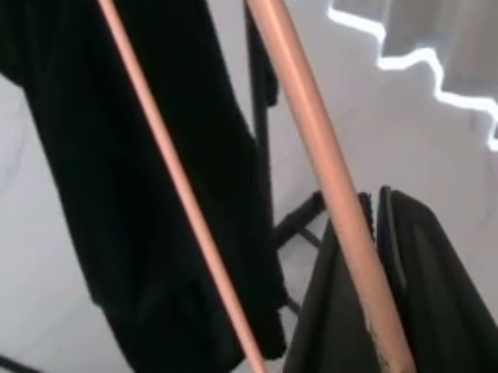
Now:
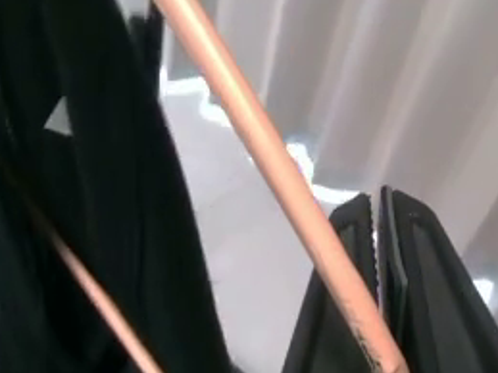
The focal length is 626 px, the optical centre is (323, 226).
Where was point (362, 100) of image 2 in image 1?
out of view
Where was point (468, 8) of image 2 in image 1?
out of view
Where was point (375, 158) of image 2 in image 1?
out of view
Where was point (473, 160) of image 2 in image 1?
out of view
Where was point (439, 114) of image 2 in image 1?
out of view
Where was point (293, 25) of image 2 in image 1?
out of view
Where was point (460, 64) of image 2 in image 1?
out of view
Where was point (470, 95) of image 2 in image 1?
out of view
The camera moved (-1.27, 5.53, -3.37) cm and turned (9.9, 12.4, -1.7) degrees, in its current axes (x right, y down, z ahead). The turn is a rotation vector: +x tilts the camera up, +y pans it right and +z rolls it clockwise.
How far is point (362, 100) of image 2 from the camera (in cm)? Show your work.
In image 1: out of view, so can't triangulate
Depth by eye ~ 140.1 cm
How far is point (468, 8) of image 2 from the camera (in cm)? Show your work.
In image 1: out of view, so can't triangulate
Depth by eye ~ 112.8 cm
